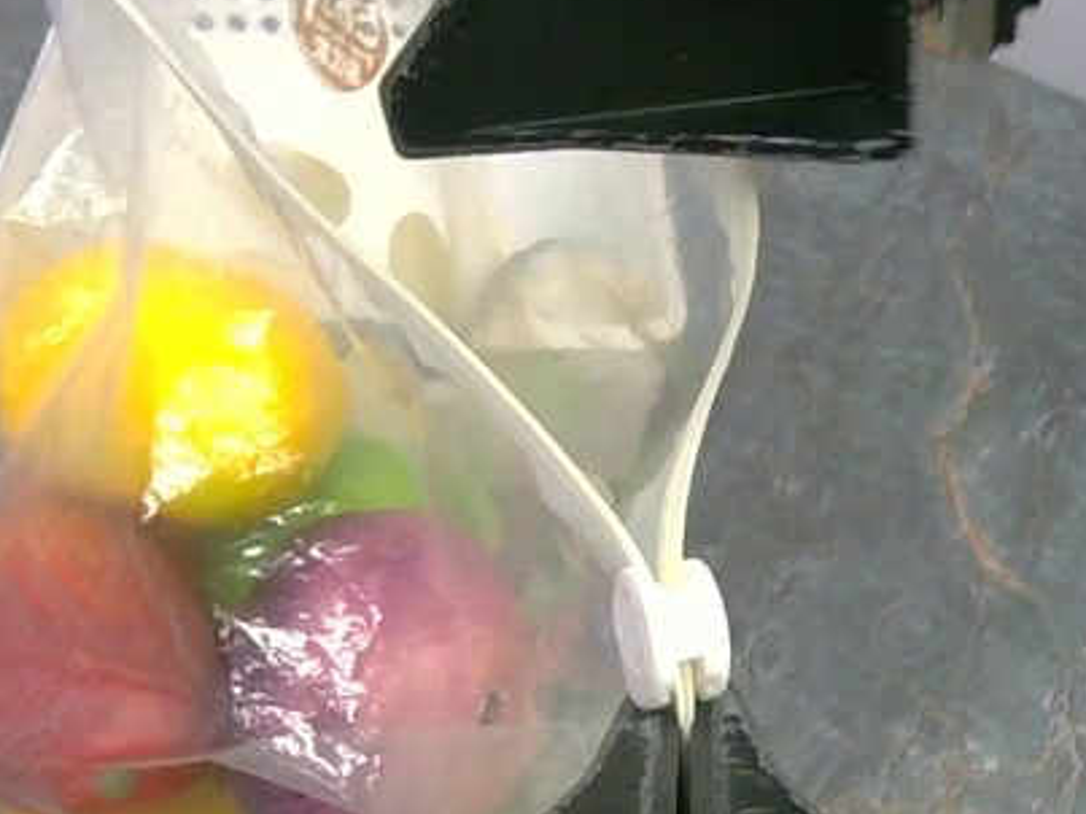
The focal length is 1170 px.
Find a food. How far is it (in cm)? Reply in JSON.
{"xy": [168, 378], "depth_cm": 23.5}
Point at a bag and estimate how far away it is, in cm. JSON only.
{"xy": [295, 535], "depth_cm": 23.3}
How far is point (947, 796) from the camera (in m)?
0.361
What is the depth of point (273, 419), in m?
0.235
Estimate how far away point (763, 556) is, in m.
0.408
